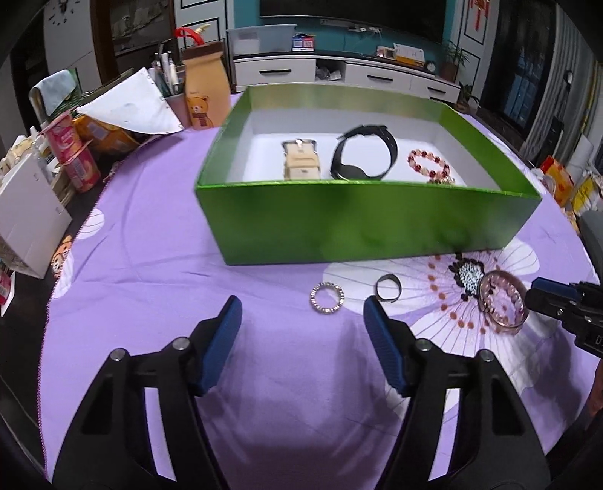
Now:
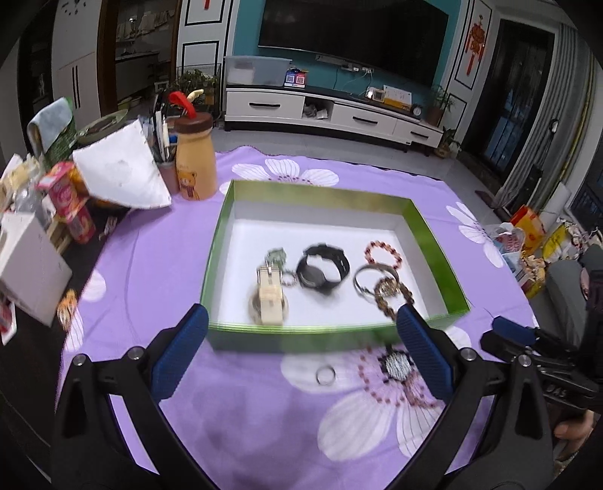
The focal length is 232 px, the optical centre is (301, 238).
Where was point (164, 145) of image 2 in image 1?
[172, 82]
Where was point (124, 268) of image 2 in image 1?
[126, 197]
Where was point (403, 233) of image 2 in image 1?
[444, 141]
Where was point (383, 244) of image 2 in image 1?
[424, 153]
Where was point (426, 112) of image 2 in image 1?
[440, 68]
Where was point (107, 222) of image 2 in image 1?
[113, 167]
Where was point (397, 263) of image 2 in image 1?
[444, 169]
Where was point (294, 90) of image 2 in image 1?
[304, 54]
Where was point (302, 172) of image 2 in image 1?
hidden
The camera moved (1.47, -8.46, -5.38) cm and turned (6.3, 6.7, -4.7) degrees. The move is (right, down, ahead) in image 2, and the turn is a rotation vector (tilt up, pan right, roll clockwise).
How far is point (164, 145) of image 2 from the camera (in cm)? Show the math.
In image 1: (172, 82)
Lens distortion: too large to triangulate
Depth ~ 34.4 cm
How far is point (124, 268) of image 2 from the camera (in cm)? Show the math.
In image 1: (126, 197)
Lens distortion: too large to triangulate
Depth ~ 24.6 cm
